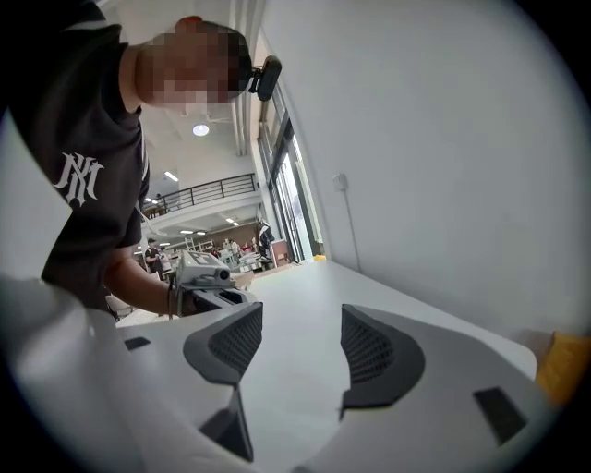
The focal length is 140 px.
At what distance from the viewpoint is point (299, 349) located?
0.33 metres

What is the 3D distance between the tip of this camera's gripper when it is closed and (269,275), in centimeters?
106.9

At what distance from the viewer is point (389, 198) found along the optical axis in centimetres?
55.6

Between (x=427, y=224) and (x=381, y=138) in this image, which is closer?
(x=427, y=224)

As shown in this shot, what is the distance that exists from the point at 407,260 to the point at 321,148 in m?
0.90

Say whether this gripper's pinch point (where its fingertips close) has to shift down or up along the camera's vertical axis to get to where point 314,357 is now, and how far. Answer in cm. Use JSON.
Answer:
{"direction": "down", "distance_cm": 25.4}

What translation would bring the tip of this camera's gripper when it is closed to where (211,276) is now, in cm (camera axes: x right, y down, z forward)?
(-14.6, 1.9, 11.2)

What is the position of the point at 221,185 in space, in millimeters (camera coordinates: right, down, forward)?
(-3251, -2144, 5231)

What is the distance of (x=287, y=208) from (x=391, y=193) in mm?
2719

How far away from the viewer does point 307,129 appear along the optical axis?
3.295 ft

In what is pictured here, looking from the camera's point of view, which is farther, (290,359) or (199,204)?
(199,204)

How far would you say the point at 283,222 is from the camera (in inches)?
151.20

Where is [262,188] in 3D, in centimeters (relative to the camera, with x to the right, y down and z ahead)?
(-126.6, -167.0, 469.3)

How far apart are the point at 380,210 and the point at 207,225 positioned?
6.97 metres

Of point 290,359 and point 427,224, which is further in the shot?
point 427,224

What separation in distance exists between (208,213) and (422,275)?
630.6 cm

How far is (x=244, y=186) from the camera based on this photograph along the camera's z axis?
5.56 m

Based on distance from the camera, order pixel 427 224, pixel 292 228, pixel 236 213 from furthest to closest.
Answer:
pixel 236 213
pixel 292 228
pixel 427 224

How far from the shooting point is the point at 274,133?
10.855 feet

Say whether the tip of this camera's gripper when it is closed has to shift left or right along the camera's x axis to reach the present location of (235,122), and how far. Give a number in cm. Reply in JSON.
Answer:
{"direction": "left", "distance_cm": 208.7}

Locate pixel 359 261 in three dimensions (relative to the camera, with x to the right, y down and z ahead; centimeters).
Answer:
(39.7, 16.7, 85.9)

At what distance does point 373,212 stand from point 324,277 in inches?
18.01

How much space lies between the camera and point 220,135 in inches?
196.76

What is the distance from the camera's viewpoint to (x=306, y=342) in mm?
349

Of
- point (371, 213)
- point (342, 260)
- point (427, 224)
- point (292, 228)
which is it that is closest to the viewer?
point (427, 224)

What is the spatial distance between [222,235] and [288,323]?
6569mm

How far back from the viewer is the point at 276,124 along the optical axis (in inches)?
120.20
